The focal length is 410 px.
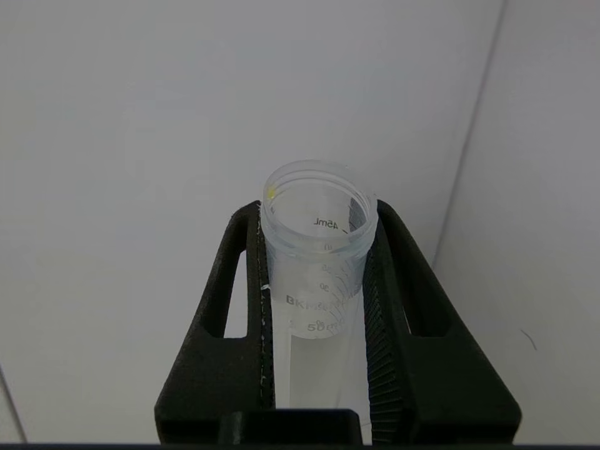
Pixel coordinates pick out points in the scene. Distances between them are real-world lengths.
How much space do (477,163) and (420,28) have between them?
0.406ft

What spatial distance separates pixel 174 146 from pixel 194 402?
21.7 cm

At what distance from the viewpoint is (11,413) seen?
1.033ft

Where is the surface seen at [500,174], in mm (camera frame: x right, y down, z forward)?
(163, -42, 341)

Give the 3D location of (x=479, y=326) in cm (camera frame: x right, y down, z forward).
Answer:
(16.5, 9.4, 38.3)

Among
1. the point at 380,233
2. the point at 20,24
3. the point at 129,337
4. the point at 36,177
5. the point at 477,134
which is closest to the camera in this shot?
the point at 380,233

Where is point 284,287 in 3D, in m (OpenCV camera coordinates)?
(-0.006, 0.023, 0.148)

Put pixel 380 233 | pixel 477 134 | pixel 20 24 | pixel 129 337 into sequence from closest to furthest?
pixel 380 233, pixel 20 24, pixel 129 337, pixel 477 134

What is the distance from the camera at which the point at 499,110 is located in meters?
0.33

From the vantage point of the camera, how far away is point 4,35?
212 mm

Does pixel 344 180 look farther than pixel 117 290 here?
No

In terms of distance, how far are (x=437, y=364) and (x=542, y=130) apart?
26.9 cm

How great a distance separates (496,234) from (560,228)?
0.06 metres

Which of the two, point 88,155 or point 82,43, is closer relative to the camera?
point 82,43

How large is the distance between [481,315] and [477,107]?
185 mm

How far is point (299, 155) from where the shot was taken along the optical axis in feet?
1.04

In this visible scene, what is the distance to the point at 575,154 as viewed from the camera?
28.3cm

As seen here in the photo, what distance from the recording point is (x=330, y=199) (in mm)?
161

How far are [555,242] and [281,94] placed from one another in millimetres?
225

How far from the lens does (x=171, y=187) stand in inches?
11.32

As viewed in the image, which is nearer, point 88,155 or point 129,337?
point 88,155

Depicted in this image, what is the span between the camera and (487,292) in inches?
14.52

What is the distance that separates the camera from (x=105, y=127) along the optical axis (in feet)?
0.83
